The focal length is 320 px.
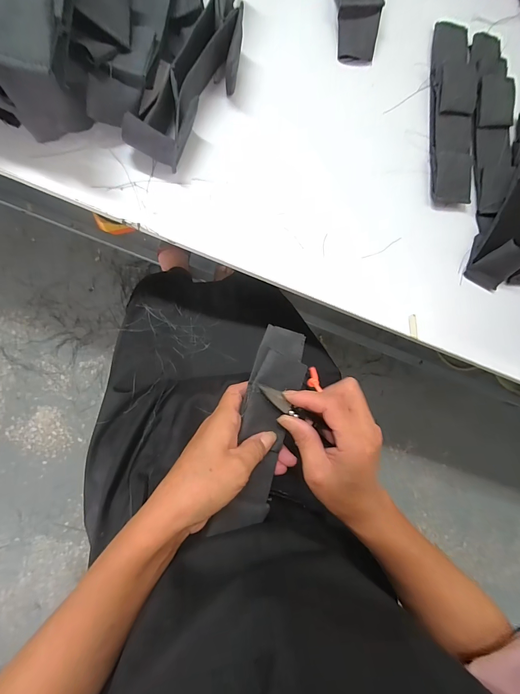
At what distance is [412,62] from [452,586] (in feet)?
1.776

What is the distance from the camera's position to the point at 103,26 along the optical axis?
0.256 metres

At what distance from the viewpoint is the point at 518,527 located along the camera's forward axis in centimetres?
129.4

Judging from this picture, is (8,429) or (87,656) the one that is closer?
(87,656)

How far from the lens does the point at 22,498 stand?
1052mm

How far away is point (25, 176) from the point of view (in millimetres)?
305

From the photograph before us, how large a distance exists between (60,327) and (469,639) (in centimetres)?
117.0

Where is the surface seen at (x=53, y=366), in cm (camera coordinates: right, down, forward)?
(-67.3, 6.4, 103.1)

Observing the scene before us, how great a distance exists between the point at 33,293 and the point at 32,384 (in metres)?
0.298

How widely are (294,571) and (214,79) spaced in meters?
0.450

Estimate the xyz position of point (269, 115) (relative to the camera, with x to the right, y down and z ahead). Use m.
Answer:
(0.010, -0.250, 0.341)

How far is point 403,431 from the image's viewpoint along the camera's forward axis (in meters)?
1.212

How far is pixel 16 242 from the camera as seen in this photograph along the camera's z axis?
39.27 inches

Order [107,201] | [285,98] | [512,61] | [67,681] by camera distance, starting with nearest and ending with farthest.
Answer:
1. [67,681]
2. [107,201]
3. [285,98]
4. [512,61]

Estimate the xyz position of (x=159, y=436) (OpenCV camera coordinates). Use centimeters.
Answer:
(-12.3, 10.9, 38.5)

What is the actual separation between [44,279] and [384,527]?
1166 mm

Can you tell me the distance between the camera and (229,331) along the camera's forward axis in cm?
48.5

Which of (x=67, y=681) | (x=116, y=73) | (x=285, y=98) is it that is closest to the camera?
(x=67, y=681)

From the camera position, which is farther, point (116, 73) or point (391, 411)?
point (391, 411)

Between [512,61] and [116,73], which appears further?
[512,61]

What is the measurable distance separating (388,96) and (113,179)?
0.320 m

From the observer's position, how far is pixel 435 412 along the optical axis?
118.7cm

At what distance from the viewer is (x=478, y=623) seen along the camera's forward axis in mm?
268
